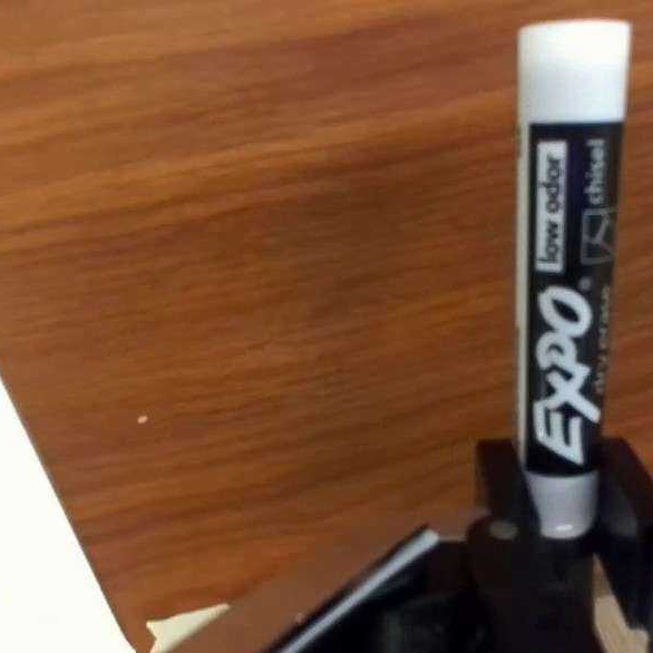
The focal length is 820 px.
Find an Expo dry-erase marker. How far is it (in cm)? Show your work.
Position in the image: (569, 280)
Endpoints: (517, 280), (612, 280)
Size in the image = 612 - 517 = 95 px
Physical size ~ 1.6 cm
Depth = focal length * physical size / size in the image = 820 * 1.6 / 95 = 13.8 cm
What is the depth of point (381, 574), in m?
0.116
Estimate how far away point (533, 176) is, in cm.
13.3
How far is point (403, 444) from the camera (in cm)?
24.7
